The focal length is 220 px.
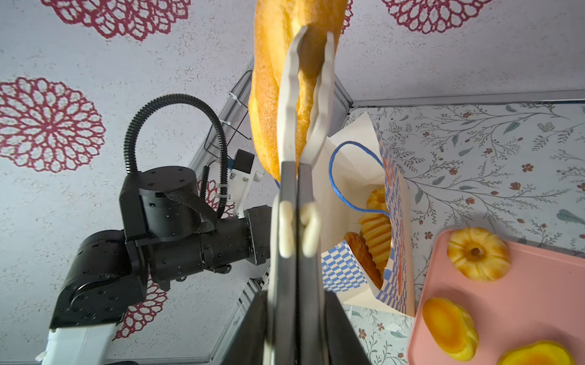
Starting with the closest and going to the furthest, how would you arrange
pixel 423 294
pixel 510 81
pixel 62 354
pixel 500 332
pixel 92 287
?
pixel 92 287
pixel 62 354
pixel 500 332
pixel 423 294
pixel 510 81

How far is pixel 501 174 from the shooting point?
43.3 centimetres

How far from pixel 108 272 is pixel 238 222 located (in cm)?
13.4

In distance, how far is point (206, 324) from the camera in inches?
29.46

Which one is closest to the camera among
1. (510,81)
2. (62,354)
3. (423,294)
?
(62,354)

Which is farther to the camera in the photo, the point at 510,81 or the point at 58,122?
the point at 510,81

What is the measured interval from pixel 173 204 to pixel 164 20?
0.495 meters

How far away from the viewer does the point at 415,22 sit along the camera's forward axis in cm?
48.3

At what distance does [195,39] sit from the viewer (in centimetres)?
54.9

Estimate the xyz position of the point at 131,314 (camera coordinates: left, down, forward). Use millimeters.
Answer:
(434, 334, 607)

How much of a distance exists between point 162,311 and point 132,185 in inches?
23.64

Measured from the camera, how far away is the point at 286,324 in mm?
66

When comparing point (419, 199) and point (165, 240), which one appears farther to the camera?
point (419, 199)

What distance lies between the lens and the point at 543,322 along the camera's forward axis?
1.060ft

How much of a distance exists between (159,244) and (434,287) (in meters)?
0.483

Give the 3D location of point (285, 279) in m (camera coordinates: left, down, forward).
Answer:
(0.002, 0.029, 0.070)

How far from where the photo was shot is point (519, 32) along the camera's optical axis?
400 millimetres

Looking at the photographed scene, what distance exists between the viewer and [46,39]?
414 millimetres

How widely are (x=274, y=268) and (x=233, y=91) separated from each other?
24.55 inches

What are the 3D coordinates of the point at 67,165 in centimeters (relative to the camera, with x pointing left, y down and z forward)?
(47.1, -3.4, 46.9)

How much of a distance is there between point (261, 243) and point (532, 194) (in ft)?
1.615

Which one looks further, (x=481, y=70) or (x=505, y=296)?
(x=481, y=70)

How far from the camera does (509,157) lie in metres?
0.435
